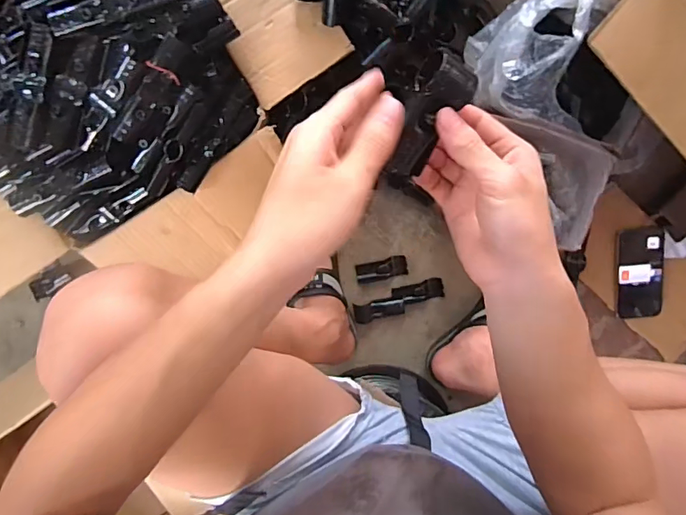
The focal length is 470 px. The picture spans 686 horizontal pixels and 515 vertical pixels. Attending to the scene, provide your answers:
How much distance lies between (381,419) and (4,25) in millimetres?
630

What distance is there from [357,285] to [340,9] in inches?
15.60

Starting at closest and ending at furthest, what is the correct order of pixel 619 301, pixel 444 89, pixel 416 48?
pixel 444 89 < pixel 416 48 < pixel 619 301

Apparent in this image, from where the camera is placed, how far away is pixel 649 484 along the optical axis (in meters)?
0.37

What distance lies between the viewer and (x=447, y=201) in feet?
1.23

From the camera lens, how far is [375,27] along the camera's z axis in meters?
0.58

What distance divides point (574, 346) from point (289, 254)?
8.77 inches

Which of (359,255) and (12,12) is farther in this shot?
(359,255)

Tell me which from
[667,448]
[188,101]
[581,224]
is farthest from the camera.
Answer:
[581,224]

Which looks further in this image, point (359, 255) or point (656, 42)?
point (359, 255)

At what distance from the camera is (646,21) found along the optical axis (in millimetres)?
568

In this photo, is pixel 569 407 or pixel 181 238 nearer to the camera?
pixel 569 407

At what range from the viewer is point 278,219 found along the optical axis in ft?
0.86

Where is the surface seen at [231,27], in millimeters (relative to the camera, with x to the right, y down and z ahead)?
(-128, -266, 541)

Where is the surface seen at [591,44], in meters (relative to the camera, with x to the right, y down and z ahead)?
(0.302, -0.259, 0.570)

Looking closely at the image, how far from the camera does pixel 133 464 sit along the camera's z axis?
11.61 inches

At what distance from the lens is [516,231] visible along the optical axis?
0.997ft

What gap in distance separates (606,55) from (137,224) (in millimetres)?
623

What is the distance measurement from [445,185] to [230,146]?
317 millimetres

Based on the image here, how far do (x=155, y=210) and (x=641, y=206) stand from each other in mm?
731

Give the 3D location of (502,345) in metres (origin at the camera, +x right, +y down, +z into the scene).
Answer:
(0.123, 0.068, 0.363)

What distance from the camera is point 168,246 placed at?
625 mm

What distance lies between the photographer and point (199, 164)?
0.57m
